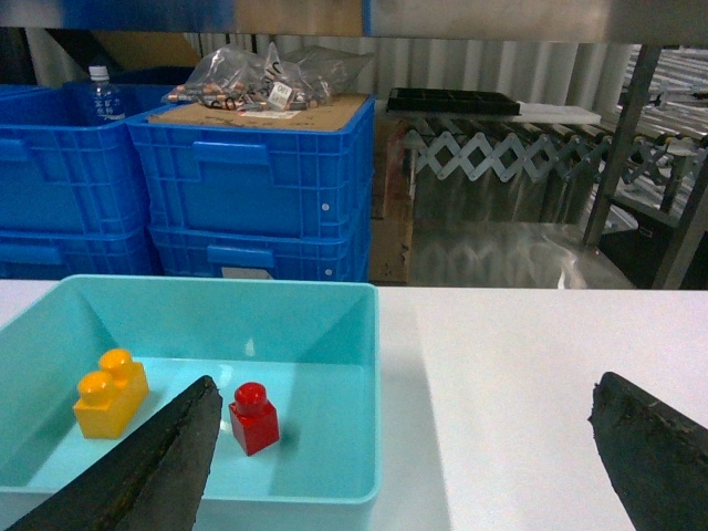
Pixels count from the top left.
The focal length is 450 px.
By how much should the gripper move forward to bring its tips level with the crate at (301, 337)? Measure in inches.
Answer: Around 11.8 in
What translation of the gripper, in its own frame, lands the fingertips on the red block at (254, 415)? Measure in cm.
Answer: Left by 9.9 cm, down by 21.4 cm, forward by 18.3 cm
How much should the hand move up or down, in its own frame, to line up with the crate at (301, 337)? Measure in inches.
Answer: Down by 8.8 in
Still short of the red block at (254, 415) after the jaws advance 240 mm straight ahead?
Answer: No
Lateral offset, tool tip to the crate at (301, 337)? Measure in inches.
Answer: Left by 3.0 in
